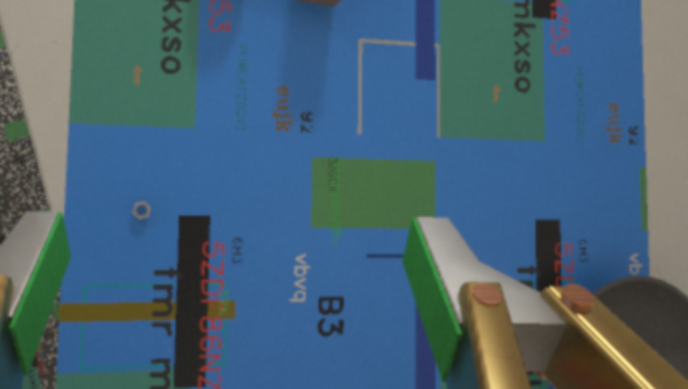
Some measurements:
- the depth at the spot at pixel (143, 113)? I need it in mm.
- The spot at pixel (143, 113) has a depth from the camera of 319 mm.
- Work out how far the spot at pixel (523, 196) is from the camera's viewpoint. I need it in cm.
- The z-distance from the camera to the spot at pixel (523, 196) is 41.2 cm.
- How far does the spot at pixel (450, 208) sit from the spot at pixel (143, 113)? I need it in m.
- Between the spot at pixel (143, 113) and the spot at pixel (450, 208), the distance is 0.209 m.
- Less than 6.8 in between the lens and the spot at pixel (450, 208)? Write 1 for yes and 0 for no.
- 0
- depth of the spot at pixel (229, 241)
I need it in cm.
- Seen from the camera, the spot at pixel (229, 241) lies at a depth of 34.1 cm.
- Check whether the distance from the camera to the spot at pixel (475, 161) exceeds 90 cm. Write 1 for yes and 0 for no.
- 0
